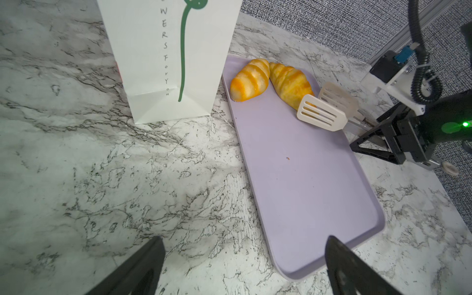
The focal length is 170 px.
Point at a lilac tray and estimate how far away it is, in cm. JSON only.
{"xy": [315, 198], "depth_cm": 28.8}
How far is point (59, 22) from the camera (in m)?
0.244
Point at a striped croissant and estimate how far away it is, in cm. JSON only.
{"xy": [249, 83], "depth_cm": 29.9}
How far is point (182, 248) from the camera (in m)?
0.190
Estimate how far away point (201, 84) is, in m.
0.216
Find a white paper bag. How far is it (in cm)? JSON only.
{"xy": [150, 28], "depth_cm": 14.0}
